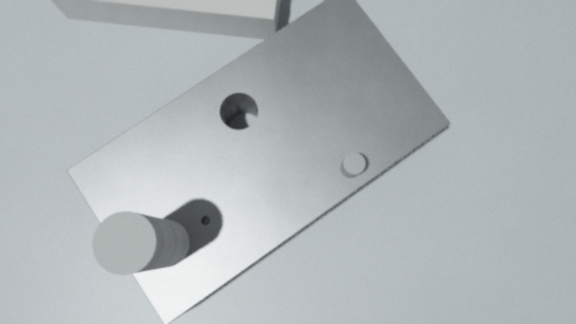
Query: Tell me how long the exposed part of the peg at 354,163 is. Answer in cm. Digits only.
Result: 1.5
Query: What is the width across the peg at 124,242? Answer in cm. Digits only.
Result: 2.4
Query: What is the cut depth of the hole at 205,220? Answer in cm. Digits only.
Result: 0.9
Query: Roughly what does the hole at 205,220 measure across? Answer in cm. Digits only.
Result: 0.5
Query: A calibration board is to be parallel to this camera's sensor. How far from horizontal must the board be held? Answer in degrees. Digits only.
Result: 10
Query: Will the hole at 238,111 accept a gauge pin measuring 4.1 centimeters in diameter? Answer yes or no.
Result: No
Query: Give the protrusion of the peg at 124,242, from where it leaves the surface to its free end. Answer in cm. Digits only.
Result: 6.8
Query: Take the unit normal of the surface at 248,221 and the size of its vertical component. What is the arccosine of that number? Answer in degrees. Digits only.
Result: 0
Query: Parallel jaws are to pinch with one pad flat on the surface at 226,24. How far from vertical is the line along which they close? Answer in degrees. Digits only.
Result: 90
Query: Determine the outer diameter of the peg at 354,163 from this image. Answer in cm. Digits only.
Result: 1.1
